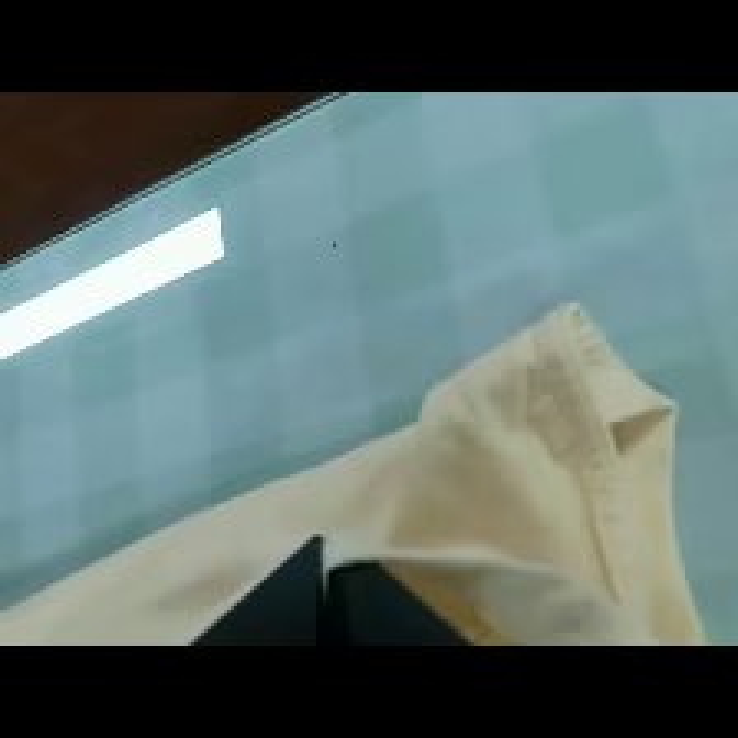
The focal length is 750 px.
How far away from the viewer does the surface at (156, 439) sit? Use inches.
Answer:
13.6
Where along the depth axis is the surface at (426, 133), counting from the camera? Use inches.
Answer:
11.8
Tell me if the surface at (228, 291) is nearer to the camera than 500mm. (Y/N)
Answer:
Y.
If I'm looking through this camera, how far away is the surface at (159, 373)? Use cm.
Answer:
35.2
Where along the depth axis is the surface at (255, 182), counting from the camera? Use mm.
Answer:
341
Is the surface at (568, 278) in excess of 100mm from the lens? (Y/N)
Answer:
Y.
